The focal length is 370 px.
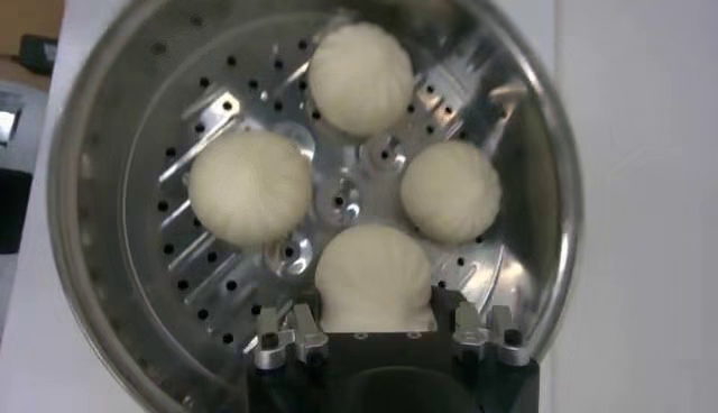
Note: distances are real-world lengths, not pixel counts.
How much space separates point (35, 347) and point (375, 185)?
34.7 cm

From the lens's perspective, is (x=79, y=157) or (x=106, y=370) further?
(x=106, y=370)

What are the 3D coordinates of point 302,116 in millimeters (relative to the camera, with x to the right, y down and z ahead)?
(-44, -72, 272)

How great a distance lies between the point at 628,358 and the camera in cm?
49.7

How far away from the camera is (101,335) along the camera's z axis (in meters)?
0.163

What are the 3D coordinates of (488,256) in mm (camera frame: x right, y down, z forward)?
(97, 33, 283)

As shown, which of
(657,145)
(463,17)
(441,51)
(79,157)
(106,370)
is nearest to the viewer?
(79,157)

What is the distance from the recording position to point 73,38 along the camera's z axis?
1.250 feet

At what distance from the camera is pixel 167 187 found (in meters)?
0.242

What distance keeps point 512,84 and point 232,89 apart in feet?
0.649

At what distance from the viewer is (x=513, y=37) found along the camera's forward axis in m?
0.244

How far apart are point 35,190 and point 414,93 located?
37.0 centimetres

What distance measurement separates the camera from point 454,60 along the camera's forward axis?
0.914 feet

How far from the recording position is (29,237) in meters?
0.347

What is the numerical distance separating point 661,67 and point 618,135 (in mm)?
122

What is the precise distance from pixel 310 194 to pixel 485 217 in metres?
0.121

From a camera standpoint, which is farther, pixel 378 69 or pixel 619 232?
pixel 619 232

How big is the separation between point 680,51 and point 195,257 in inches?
26.68

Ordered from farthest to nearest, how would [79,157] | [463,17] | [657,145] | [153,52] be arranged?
[657,145] > [463,17] > [153,52] > [79,157]

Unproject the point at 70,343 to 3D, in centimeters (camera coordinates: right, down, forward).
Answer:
(-27.5, 12.3, 34.4)

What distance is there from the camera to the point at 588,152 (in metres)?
0.486

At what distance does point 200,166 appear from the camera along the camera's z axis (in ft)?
0.716
